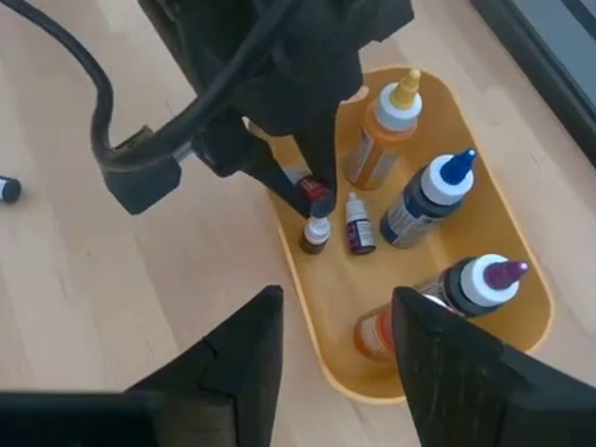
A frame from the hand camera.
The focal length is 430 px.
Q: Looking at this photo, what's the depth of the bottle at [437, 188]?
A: 25.3 cm
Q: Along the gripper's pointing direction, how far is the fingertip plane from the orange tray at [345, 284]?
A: 19.6 cm
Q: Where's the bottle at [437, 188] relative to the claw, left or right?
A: Right
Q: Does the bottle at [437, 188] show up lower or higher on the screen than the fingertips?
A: Higher
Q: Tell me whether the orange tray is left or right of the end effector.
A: Right
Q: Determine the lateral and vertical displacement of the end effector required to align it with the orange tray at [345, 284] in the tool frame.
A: 2.9 cm to the right and 9.1 cm down
